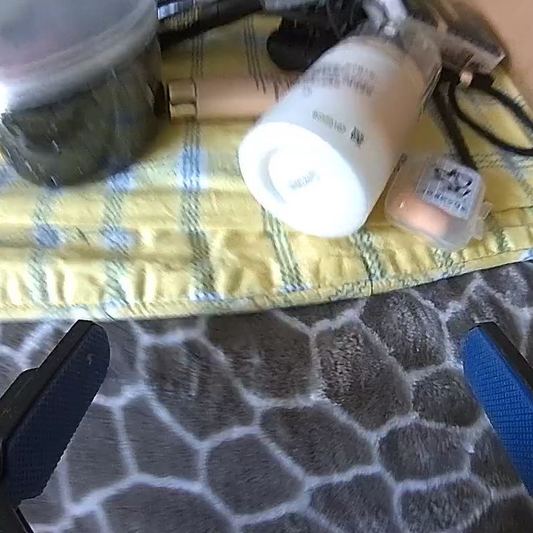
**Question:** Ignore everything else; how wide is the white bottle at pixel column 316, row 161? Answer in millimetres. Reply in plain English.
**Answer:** To grasp the white bottle at pixel column 316, row 161, the gripper must open about 41mm.

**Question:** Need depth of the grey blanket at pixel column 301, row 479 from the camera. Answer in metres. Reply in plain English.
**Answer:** The distance between the lens and the grey blanket at pixel column 301, row 479 is 0.102m.

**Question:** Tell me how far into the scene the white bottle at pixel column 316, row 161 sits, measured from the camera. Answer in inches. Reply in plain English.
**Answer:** In camera coordinates, the white bottle at pixel column 316, row 161 has a depth of 4.8in.

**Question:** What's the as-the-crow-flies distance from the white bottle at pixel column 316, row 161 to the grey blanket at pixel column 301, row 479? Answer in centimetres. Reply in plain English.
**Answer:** The distance from the white bottle at pixel column 316, row 161 to the grey blanket at pixel column 301, row 479 is 9.3cm.

